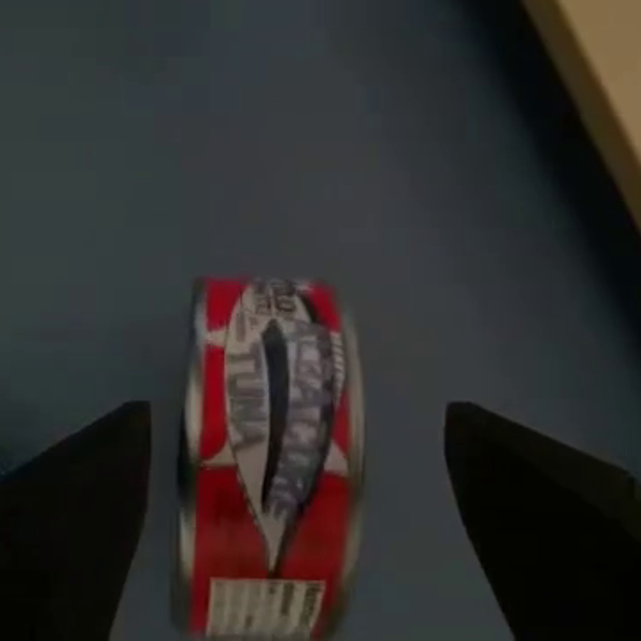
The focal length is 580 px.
From the wrist cam's point of view, where is the red-sided tin near (269, 446) relative to the gripper's aim, horizontally and vertically?
=> left: 0.6 cm, then down: 0.3 cm
What depth would a depth sensor at the camera report for the red-sided tin near (269, 446)?
=> 10.8 cm
